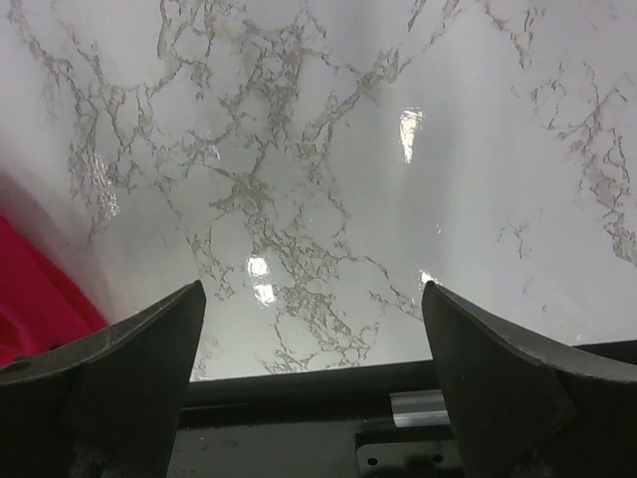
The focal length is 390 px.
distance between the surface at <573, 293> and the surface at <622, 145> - 7.6 cm
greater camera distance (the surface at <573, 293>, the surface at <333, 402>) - The surface at <333, 402>
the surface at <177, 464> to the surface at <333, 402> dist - 12.8 cm
